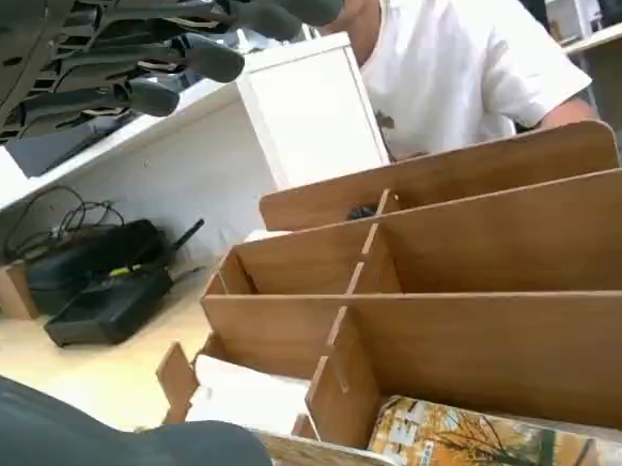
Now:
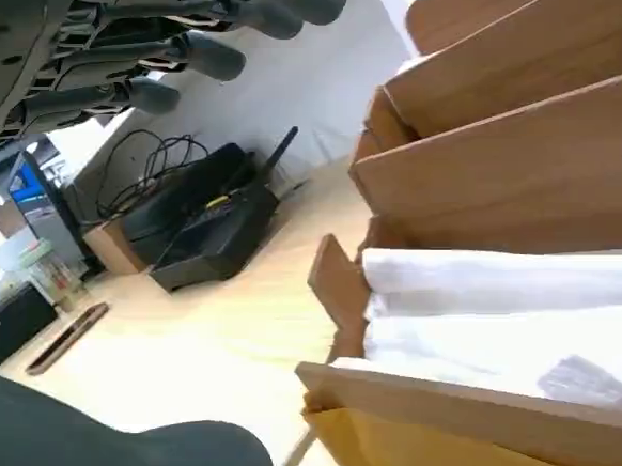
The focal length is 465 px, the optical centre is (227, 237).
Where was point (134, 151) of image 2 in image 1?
[54, 203]
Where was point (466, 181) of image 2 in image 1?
[261, 326]
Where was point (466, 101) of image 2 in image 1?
[281, 270]
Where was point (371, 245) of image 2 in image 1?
[204, 352]
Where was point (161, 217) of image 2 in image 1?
[66, 275]
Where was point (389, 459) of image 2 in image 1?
out of view
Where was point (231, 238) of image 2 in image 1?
[125, 310]
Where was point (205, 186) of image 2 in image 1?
[113, 255]
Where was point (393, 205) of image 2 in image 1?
[223, 329]
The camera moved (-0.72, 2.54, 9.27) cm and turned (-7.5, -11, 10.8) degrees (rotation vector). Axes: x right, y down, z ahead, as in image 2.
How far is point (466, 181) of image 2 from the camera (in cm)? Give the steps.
Same point in image 1: (261, 326)
Lens distortion: small
Without the rotation = (261, 326) rotated by (7.5, 11, -10.8) degrees = (362, 250)
Parallax in x = 362 - 466 = -104 px
Pixels from centre = 362 - 227 = 135 px
Depth = (focal length * move right - pixels from centre * move ahead) / parallax = (465 * (-0.72) - 135 * 9.27) / (-104) = (-334.8 - 1251.45) / (-104) = -1586.25 / (-104) = 15.3 cm
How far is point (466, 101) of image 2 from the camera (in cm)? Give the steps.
Same point in image 1: (281, 270)
Lens distortion: small
Without the rotation = (281, 270) rotated by (7.5, 11, -10.8) degrees = (374, 189)
Parallax in x = 374 - 466 = -92 px
Pixels from centre = 374 - 227 = 147 px
Depth = (focal length * move right - pixels from centre * move ahead) / parallax = (465 * (-0.72) - 147 * 9.27) / (-92) = (-334.8 - 1362.69) / (-92) = -1697.49 / (-92) = 18.5 cm
